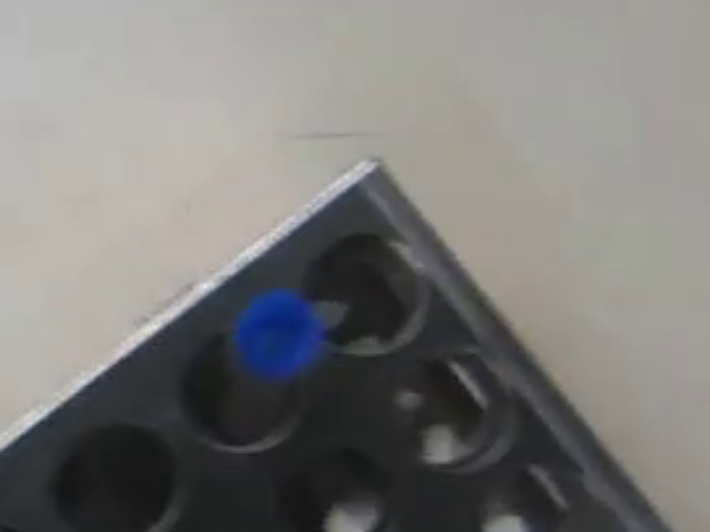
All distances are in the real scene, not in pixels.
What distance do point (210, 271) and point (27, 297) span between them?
0.042 metres

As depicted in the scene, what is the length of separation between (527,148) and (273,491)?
129mm

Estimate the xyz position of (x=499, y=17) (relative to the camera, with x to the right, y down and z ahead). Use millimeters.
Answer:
(35, -60, 313)

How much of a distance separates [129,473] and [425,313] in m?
0.056

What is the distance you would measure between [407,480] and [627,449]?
10.3 centimetres

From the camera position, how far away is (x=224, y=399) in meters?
0.216

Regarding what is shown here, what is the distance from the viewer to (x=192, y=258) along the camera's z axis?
0.997 ft

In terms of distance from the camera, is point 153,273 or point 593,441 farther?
point 153,273

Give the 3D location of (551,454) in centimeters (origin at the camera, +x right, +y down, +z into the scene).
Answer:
(3.3, 3.2, 21.4)

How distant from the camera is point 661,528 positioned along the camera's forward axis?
0.704 ft

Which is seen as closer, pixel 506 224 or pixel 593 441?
pixel 593 441

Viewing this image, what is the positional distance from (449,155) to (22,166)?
10.0cm

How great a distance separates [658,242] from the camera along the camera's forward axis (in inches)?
12.06

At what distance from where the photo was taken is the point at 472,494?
0.214 metres

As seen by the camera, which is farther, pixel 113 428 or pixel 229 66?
pixel 229 66

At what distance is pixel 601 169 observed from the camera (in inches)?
12.14

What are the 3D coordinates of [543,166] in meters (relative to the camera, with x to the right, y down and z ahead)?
(0.045, -0.024, 0.308)

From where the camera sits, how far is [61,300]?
0.991ft

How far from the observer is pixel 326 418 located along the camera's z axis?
21.3cm

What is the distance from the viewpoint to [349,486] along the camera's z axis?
0.702ft

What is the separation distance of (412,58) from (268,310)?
0.139 m
